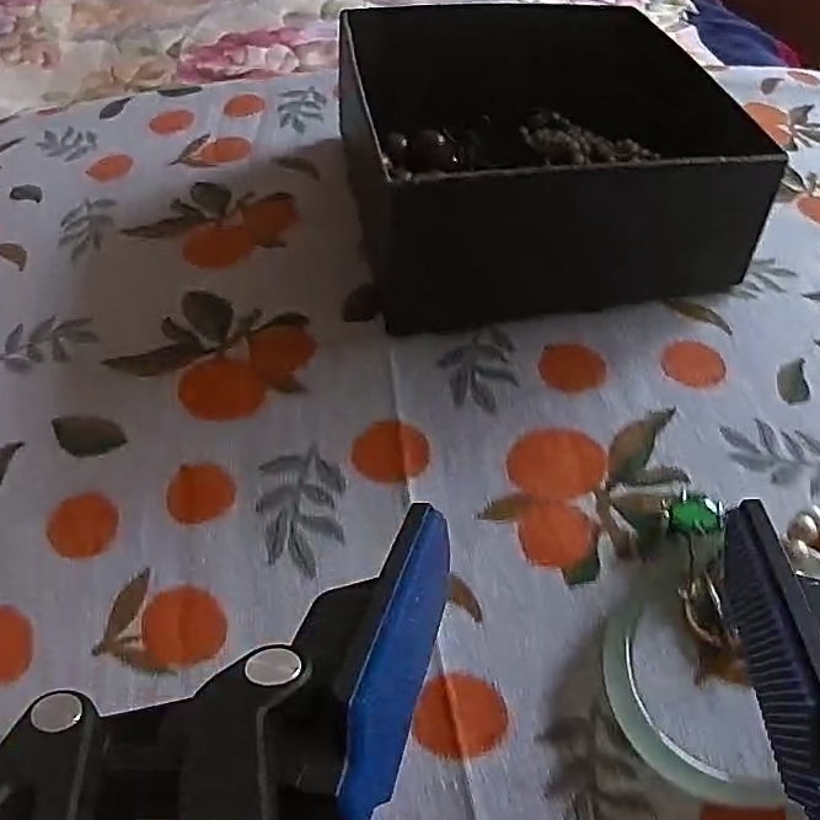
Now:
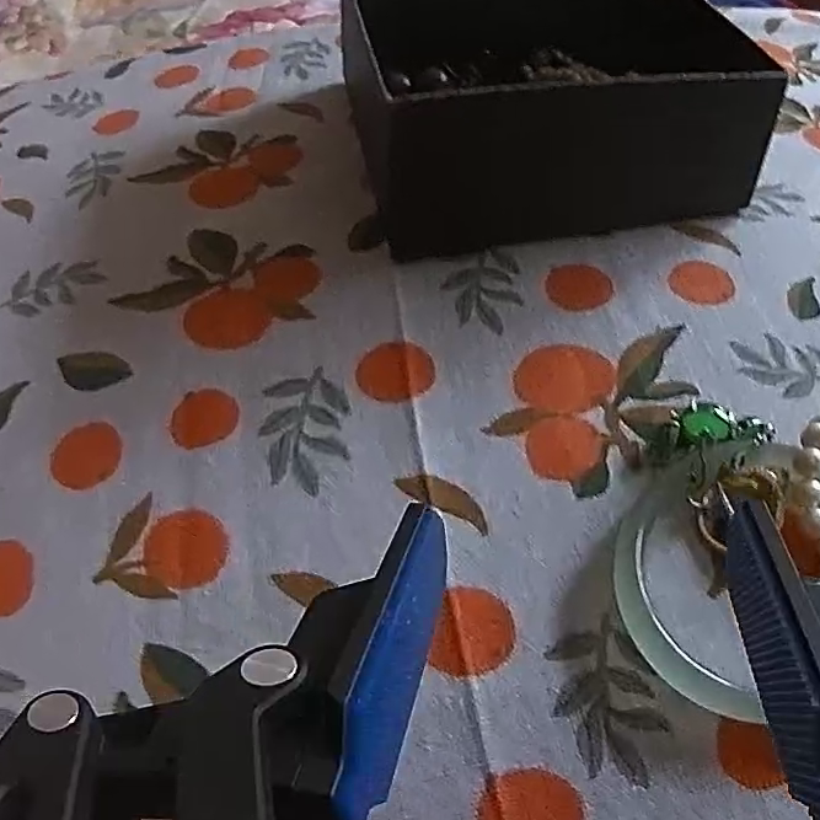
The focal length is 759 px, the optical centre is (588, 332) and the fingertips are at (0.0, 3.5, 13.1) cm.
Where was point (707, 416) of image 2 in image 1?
[696, 507]
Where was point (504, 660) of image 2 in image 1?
[496, 744]
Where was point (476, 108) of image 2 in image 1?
[476, 189]
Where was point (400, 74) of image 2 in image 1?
[397, 135]
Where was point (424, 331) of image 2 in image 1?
[419, 410]
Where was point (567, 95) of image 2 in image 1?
[566, 178]
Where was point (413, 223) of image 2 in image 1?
[410, 299]
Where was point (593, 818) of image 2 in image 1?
out of view
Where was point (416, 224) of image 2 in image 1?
[412, 300]
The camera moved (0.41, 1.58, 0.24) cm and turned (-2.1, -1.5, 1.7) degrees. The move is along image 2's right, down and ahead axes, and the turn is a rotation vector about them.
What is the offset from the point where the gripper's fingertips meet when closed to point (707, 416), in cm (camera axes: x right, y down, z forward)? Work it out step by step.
Match in image 1: (696, 507)
Lens distortion: small
With the camera's turn undone = (696, 507) rotated by (2.1, 1.5, -1.7) degrees = (720, 475)
Shift in y = 475 − 416 = 59 px
Pixels from centre = 475 − 332 = 143 px
Depth = (focal length × move down − pixels from centre × move ahead) / shift = (759 × 1.58 − 143 × 0.24) / 59 = (1199.22 − 34.32) / 59 = 1164.9 / 59 = 19.7 cm
Right of the camera = (x − centre x) × depth / focal length = (707 − 588) × 19.7 / 759 = 3.1 cm
Down from the camera = (y − centre y) × depth / focal length = (416 − 332) × 19.7 / 759 = 2.2 cm
Offset = (right, down, depth) − fingertips = (3.1, 2.2, 19.7) − (0.0, 3.5, 13.1) = (3.1, -1.3, 6.6) cm
If I closed now, would that point be between the fingertips? no
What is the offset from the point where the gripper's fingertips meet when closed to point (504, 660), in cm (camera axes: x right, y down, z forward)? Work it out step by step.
Match in image 1: (496, 744)
Lens distortion: too large to triangulate
Depth ≈ 14.6 cm
Right of the camera ≈ -1.7 cm
Down from the camera ≈ 6.8 cm
Offset = (right, down, depth) − fingertips = (-1.7, 6.8, 14.6) − (0.0, 3.5, 13.1) = (-1.7, 3.3, 1.5) cm
If I closed now, would that point be between the fingertips? no
